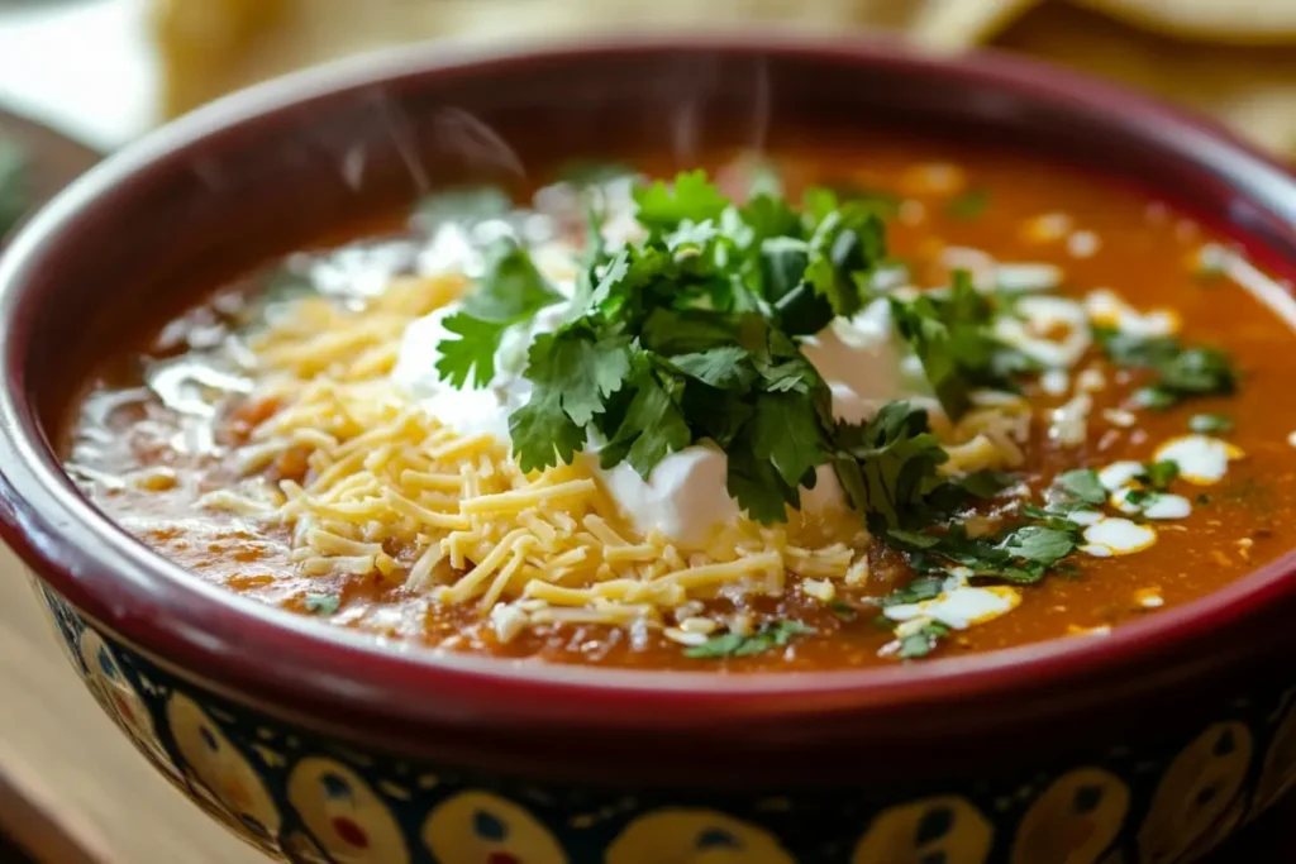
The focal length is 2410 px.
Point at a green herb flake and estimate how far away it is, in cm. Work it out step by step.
Pixel: (1171, 368)
Opposite edges: (1094, 335), (1237, 386)
Apparent size = sqrt((1237 - 1094)**2 + (386 - 335)**2) = 152 px
Actual size ~ 2.1 cm
Depth = focal length * actual size / apparent size = 2410 * 2.1 / 152 = 33.3 cm
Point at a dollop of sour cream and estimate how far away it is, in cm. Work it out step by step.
Pixel: (687, 469)
Opposite edges: (395, 383), (935, 411)
Apparent size = sqrt((935 - 395)**2 + (411 - 383)**2) = 541 px
Actual size ~ 6.8 cm
Depth = focal length * actual size / apparent size = 2410 * 6.8 / 541 = 30.3 cm
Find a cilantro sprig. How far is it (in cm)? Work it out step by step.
Pixel: (697, 345)
Opposite edges: (444, 323), (923, 416)
Apparent size = sqrt((923 - 444)**2 + (416 - 323)**2) = 488 px
Actual size ~ 5.9 cm
Depth = focal length * actual size / apparent size = 2410 * 5.9 / 488 = 29.1 cm
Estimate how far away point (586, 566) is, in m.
0.279
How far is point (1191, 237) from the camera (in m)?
0.372
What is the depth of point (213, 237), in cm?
36.2
